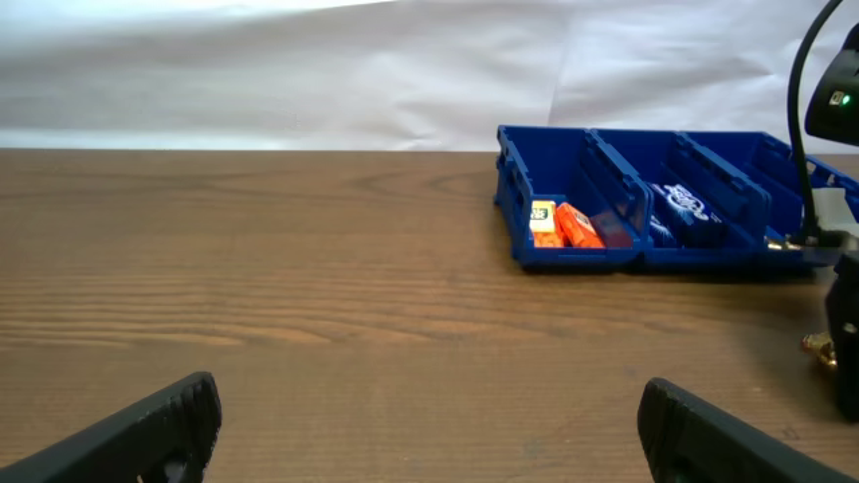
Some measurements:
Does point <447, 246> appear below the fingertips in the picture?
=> No.
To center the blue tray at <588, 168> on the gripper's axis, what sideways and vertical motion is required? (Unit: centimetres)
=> Aligning the claw with the blue tray at <588, 168> in the end effector's frame takes 14.9 centimeters to the right and 5.7 centimeters down.
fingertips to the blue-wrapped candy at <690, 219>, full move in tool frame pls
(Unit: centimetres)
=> Move 22.0 centimeters to the right, 7.8 centimeters down and 29.6 centimeters forward.
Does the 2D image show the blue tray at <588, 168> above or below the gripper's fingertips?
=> In the 2D image, the blue tray at <588, 168> is above the gripper's fingertips.
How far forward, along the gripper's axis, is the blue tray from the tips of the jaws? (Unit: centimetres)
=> 37.2 centimeters forward.
